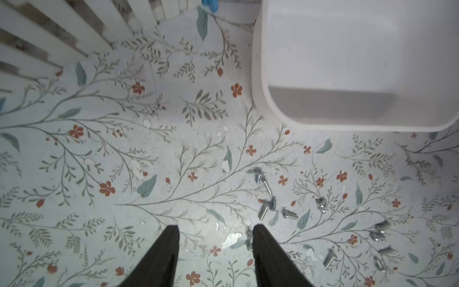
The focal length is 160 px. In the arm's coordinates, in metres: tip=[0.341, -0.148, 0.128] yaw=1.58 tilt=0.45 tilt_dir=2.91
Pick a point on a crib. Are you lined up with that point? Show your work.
Crib: pixel (51, 32)
Where the gripper would land: (209, 178)
Gap right in the picture: about -0.151 m
Gap up in the picture: about 0.147 m
Picture right, in the arm's axes = (cos(yaw), sin(yaw)) = (cos(1.58), sin(1.58)) = (-0.009, 1.000)
Picture up, in the arm's axes = (-sin(yaw), cos(yaw)) = (-1.000, -0.009)
Move = gap right * picture right + gap up * picture up = -0.151 * (-0.009, 1.000) + 0.147 * (-1.000, -0.009) = (-0.146, -0.152) m
New position = tip + move = (0.341, -0.148) + (-0.146, -0.152) = (0.195, -0.300) m
Distance to move = sqrt((-0.146)^2 + (-0.152)^2) = 0.211 m
Lined up (within 0.02 m)? 0.211 >= 0.02, so no
